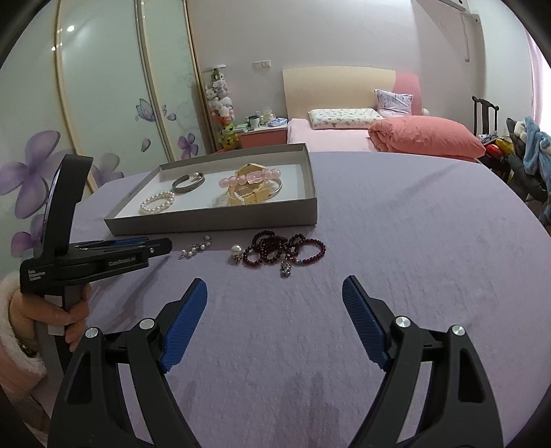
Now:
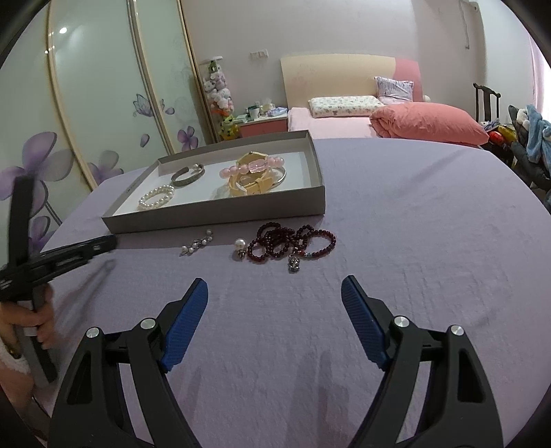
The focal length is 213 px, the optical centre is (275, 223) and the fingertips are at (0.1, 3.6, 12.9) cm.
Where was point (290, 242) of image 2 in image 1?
[283, 249]
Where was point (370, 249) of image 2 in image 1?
[358, 258]
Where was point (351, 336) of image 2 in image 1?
[337, 337]
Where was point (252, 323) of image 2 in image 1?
[246, 324]
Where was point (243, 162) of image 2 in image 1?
[242, 172]
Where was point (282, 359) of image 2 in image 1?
[273, 358]
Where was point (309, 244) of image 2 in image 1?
[301, 251]
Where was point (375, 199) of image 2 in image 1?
[366, 211]
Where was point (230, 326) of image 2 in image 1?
[225, 327]
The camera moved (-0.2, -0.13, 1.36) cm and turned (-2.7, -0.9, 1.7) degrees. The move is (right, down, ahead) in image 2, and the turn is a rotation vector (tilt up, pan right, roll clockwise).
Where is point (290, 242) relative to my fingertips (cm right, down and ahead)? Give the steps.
Same point in image 1: (283, 249)
Lens distortion: small
Without the rotation = (283, 249) rotated by (2.7, 0.9, -1.7) degrees = (287, 239)
Shift in x = 287 − 290 = -3 px, too small to triangulate
Estimated depth ≈ 19.9 cm
Right of the camera = (x − centre x) × depth / focal length = (290 − 275) × 19.9 / 213 = 1.4 cm
Down from the camera = (y − centre y) × depth / focal length = (242 − 223) × 19.9 / 213 = 1.8 cm
Offset = (right, down, depth) − fingertips = (1.4, 1.8, 19.9) − (0.1, 3.6, 12.9) = (1.3, -1.8, 7.0) cm
Would closing now pinch that exact spot? no
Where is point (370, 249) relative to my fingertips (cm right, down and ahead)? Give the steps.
Same point in image 1: (358, 258)
Lens distortion: small
Without the rotation = (358, 258) rotated by (2.7, 0.9, -1.7) degrees = (362, 245)
Shift in x = 362 − 370 = -8 px, too small to triangulate
Estimated depth ≈ 17.7 cm
Right of the camera ≈ 8.5 cm
Down from the camera ≈ 2.3 cm
Offset = (right, down, depth) − fingertips = (8.5, 2.3, 17.7) − (0.1, 3.6, 12.9) = (8.4, -1.3, 4.8) cm
Would closing now pinch that exact spot? no
